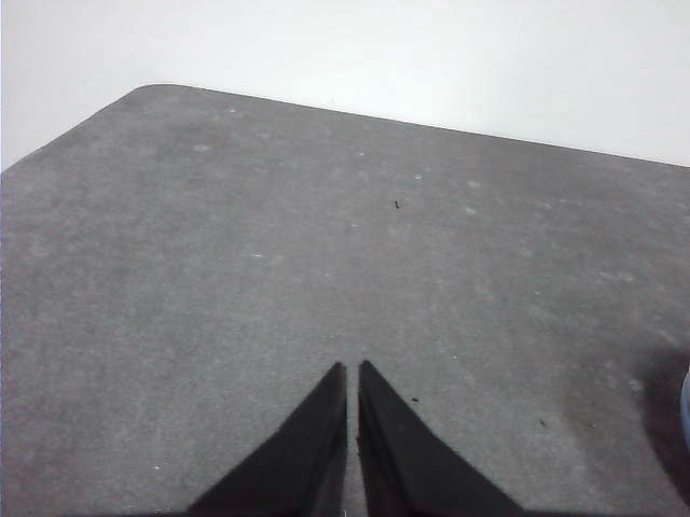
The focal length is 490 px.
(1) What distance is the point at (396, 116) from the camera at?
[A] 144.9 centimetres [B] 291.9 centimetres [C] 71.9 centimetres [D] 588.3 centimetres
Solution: [C]
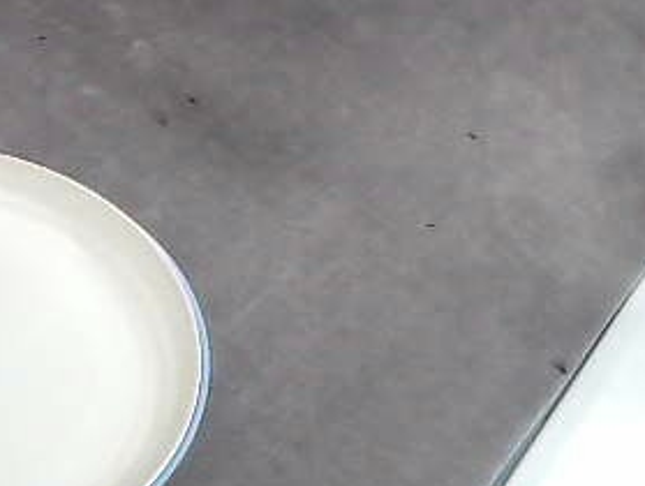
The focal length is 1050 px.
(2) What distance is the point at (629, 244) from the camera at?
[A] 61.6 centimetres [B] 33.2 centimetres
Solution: [A]
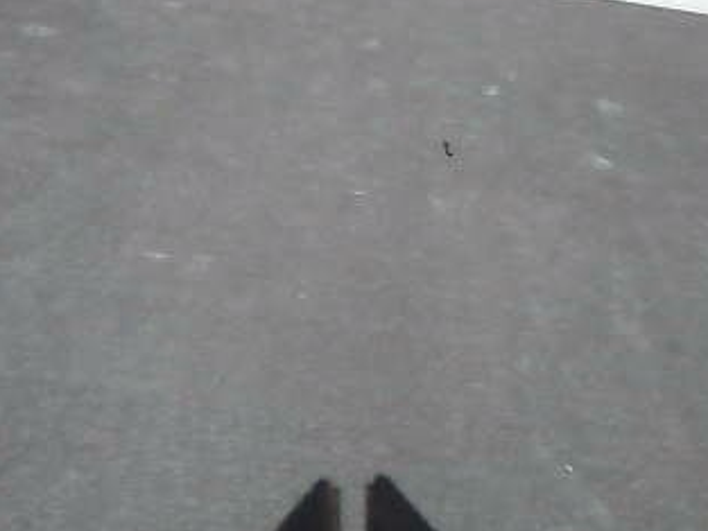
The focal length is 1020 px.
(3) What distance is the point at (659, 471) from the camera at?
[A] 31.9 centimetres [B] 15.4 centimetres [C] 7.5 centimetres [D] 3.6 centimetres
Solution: [A]
